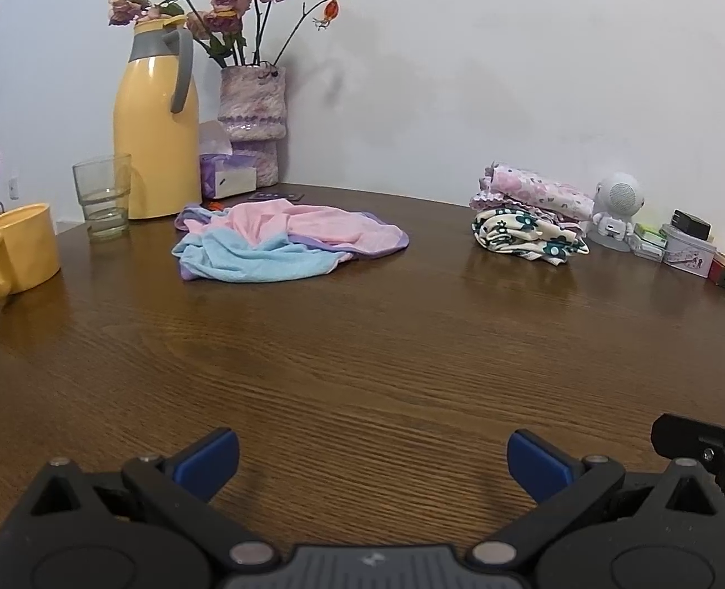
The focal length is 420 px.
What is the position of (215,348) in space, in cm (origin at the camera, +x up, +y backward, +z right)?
(-3.6, -27.4, -10.3)

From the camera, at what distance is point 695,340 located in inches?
13.15

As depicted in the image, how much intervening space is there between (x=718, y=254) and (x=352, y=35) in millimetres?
804

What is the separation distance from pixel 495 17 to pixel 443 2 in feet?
0.319

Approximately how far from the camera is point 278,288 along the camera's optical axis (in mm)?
364

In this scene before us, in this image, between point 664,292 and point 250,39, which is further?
point 250,39

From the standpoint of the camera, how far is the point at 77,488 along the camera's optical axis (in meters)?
0.065

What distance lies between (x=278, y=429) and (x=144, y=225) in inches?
18.33

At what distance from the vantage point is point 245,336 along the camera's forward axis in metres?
0.290

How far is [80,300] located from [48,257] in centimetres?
10.3

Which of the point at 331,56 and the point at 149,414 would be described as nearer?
the point at 149,414

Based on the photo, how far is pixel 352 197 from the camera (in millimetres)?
723

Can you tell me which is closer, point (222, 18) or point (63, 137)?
point (222, 18)

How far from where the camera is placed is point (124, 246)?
456 mm

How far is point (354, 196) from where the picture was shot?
0.724 m

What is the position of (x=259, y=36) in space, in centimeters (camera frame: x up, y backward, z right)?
(46.2, -61.5, -18.4)

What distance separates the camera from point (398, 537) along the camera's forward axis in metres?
0.154
